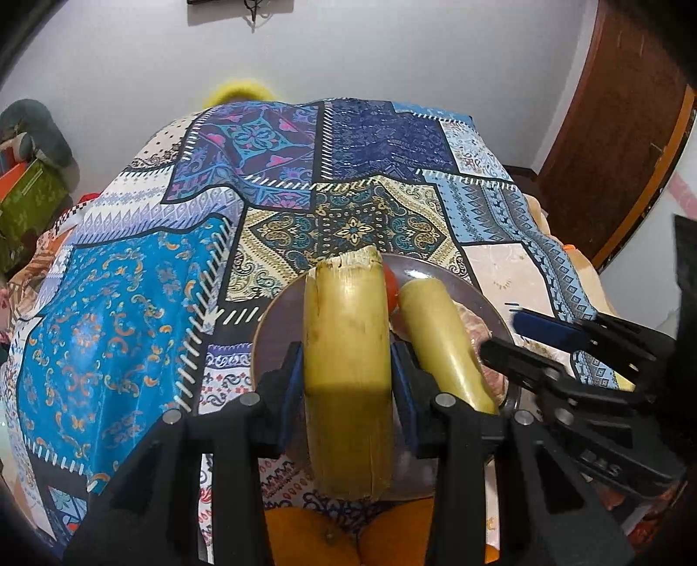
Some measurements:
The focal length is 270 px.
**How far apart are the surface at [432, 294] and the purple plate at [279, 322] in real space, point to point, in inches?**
4.2

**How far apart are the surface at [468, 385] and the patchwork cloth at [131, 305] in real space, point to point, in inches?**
9.7

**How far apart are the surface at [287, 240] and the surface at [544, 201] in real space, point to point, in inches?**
80.7

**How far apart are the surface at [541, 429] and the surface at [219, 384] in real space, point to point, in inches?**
7.0

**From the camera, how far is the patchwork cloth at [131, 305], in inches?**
6.3

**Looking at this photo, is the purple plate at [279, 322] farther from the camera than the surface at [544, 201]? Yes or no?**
No

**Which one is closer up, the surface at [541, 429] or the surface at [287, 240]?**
surface at [541, 429]

